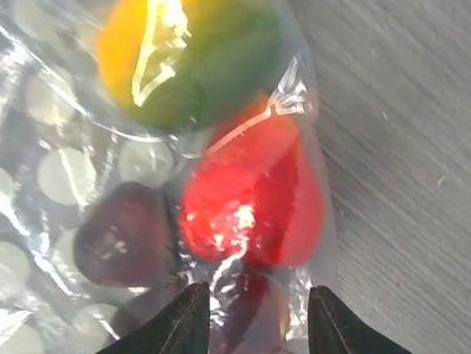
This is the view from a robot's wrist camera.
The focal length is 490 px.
Query: Guess how far the bag @ (106, 155) is from the lens.
A: 42.6 cm B: 24.8 cm C: 8.4 cm D: 14.4 cm
Result: B
Query: What does the red fruit @ (252, 196) measure across?
A: 22.2 cm B: 8.6 cm C: 5.3 cm D: 13.8 cm
Result: C
